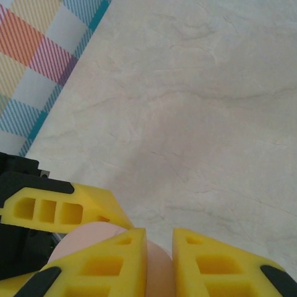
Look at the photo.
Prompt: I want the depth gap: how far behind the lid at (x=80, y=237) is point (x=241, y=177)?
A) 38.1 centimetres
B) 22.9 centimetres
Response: B)

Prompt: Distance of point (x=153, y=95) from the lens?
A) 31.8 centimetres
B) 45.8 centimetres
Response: B)

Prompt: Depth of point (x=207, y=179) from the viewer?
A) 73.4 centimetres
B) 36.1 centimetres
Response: B)

